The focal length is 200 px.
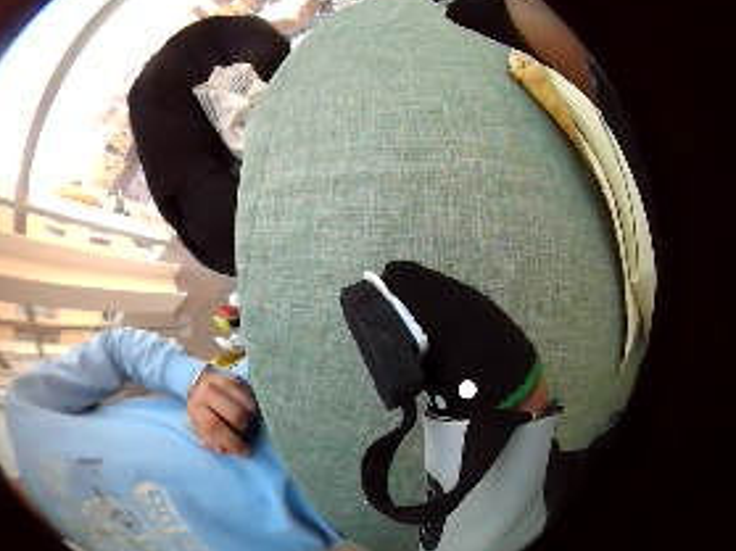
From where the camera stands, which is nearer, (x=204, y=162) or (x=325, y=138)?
(x=325, y=138)

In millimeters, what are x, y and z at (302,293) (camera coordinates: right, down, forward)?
(-40, 12, 121)

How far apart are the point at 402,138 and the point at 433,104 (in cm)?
4.1

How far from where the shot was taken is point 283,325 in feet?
0.398

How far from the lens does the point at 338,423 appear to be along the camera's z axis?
0.365 feet

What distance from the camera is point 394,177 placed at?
11.6 cm

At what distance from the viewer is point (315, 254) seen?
0.396 feet

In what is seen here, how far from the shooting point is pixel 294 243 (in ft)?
0.407

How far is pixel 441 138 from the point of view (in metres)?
0.114

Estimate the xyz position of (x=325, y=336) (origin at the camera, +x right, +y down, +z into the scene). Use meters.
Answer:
(-0.023, 0.036, 0.116)

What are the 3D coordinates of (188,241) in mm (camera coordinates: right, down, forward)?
(-411, -80, 351)

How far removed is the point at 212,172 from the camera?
31.4cm

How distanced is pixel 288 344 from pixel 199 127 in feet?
1.581

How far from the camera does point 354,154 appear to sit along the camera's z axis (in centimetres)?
12.1

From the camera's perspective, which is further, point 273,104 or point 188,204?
point 188,204

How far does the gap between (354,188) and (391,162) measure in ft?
0.093

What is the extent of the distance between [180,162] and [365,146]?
0.413m

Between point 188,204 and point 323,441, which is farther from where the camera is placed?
point 188,204

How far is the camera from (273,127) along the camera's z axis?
136 mm

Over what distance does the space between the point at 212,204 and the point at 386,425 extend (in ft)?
1.543

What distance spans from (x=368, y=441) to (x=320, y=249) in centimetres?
12.5
